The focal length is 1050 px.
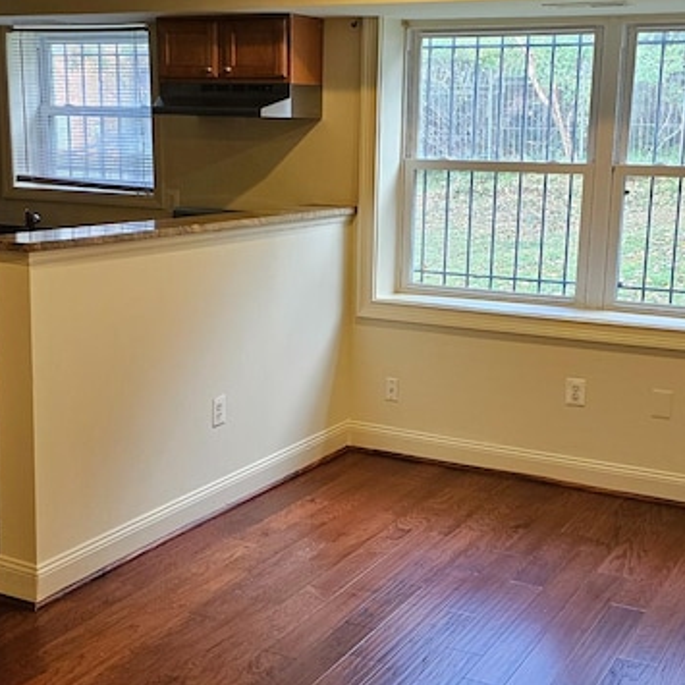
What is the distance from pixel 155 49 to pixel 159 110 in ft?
1.35

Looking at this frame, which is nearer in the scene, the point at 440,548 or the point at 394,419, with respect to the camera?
the point at 440,548

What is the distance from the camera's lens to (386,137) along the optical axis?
4.80m

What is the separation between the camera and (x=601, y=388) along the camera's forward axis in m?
4.49

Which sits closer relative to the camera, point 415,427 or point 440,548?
point 440,548

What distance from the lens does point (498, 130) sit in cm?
471

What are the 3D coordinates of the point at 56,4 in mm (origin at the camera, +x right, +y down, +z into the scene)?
(-1277, -1510, 4736)

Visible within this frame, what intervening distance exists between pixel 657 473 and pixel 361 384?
1441mm

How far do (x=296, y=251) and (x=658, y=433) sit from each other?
172 centimetres

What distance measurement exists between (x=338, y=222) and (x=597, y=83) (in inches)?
50.3

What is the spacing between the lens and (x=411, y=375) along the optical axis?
4.91 m

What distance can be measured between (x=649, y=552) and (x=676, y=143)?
1.71 meters

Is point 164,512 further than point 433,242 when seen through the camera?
No

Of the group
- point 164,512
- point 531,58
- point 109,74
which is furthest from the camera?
point 109,74

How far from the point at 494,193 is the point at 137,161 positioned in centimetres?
189

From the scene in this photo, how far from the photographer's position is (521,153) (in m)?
4.67

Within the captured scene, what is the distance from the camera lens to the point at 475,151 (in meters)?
4.78

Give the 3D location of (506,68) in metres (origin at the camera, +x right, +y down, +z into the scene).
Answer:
(0.73, -1.21, 4.65)

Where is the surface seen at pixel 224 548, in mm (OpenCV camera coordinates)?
(-432, 760, 3837)

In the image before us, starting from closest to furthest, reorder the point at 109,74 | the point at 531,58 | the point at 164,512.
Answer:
1. the point at 164,512
2. the point at 531,58
3. the point at 109,74

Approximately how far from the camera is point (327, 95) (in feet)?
15.8

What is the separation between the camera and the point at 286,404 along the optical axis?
459 cm

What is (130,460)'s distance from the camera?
3.69 metres
